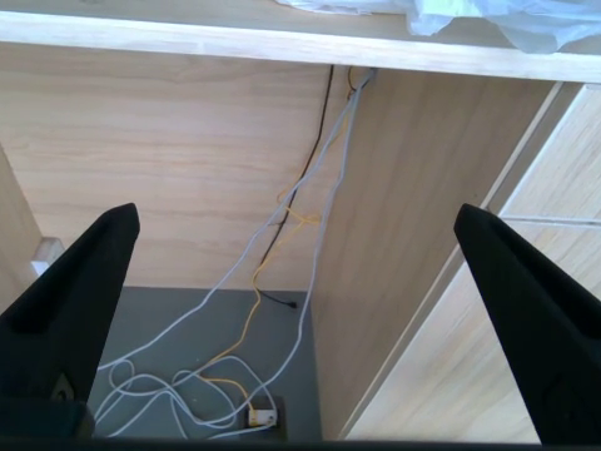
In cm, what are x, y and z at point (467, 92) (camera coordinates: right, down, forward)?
(17.2, -13.7, 45.4)

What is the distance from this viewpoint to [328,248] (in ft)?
3.349

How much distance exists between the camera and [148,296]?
1181 millimetres

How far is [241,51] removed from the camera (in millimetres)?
264

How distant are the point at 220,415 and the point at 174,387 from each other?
0.448ft

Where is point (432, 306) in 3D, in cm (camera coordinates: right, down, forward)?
(15.0, 9.3, 49.2)

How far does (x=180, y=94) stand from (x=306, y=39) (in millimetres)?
605

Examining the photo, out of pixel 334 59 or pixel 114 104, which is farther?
pixel 114 104

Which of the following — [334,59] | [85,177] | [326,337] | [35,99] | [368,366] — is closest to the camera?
[334,59]

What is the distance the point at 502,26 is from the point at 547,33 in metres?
0.028

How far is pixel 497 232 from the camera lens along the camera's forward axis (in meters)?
0.120

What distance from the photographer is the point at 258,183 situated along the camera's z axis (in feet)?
3.146

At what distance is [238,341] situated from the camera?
3.689 ft

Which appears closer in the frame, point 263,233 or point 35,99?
point 35,99

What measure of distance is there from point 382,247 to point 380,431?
36.6 cm

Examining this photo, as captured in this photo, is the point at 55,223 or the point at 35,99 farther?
the point at 55,223

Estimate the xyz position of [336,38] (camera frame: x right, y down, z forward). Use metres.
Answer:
(0.022, -0.114, 0.263)

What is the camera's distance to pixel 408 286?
0.562 meters

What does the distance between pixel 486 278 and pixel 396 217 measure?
50.9cm

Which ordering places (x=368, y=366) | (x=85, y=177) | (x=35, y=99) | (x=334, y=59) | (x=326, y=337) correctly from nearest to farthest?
(x=334, y=59)
(x=368, y=366)
(x=35, y=99)
(x=85, y=177)
(x=326, y=337)

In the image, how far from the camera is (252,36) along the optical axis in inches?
10.17

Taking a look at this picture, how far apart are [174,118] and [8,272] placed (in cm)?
51.0

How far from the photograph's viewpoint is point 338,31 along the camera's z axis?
26.7 cm
